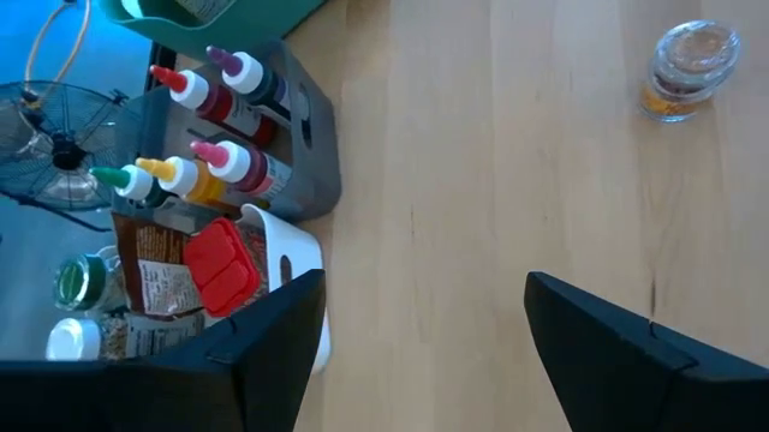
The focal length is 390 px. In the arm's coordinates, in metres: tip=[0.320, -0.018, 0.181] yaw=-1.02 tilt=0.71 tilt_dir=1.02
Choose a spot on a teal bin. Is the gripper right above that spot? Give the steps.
Teal bin: at (255, 22)
Where the gripper would land: (499, 311)
Gap right in the image: about -0.201 m
Gap up in the image: about 0.273 m
Image right, in the arm's axes = (cos(yaw), sin(yaw)) = (cos(-1.02), sin(-1.02)) = (0.523, -0.852)
Image up, in the arm's axes = (-sin(yaw), cos(yaw)) = (0.852, 0.523)
Move = gap right * image right + gap up * image up = -0.201 * (0.523, -0.852) + 0.273 * (0.852, 0.523) = (0.127, 0.314) m
New position = tip + move = (0.320, -0.018) + (0.127, 0.314) = (0.447, 0.296) m
Distance to move = sqrt(0.127^2 + 0.314^2) = 0.339 m
Lined up (within 0.02 m)? 0.339 >= 0.02, so no
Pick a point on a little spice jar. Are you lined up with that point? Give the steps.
Little spice jar: at (698, 48)
Where the gripper would land: (499, 311)
Gap right in the image: about 0.126 m
Gap up in the image: about 0.138 m
Image right, in the arm's axes = (cos(yaw), sin(yaw)) = (cos(-1.02), sin(-1.02)) = (0.523, -0.852)
Image up, in the arm's axes = (-sin(yaw), cos(yaw)) = (0.852, 0.523)
Move = gap right * image right + gap up * image up = 0.126 * (0.523, -0.852) + 0.138 * (0.852, 0.523) = (0.183, -0.035) m
New position = tip + move = (0.320, -0.018) + (0.183, -0.035) = (0.503, -0.053) m
Distance to move = sqrt(0.183^2 + (-0.035)^2) = 0.186 m
Lined up (within 0.02 m)? 0.186 >= 0.02, so no
